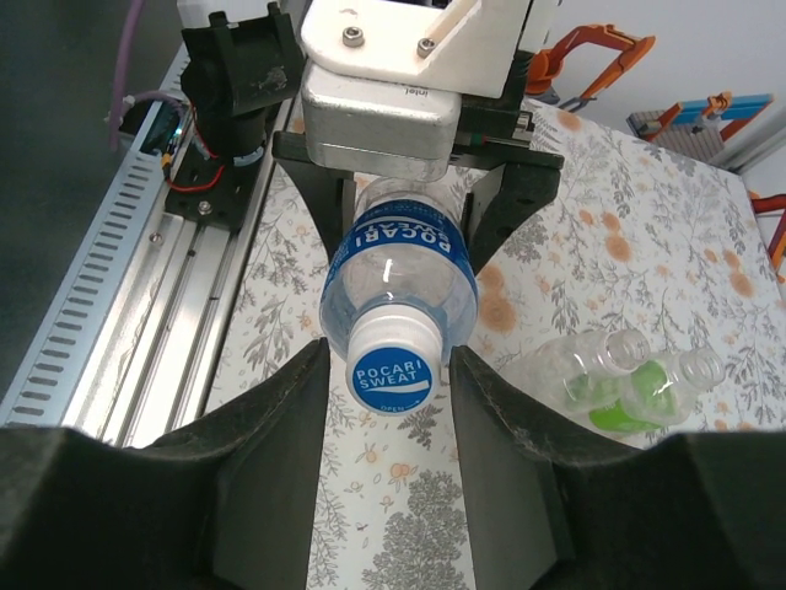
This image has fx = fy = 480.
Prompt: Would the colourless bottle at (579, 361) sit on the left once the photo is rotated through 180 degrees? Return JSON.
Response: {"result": "yes"}

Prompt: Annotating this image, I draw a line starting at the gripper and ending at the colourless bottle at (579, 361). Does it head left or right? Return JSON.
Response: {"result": "right"}

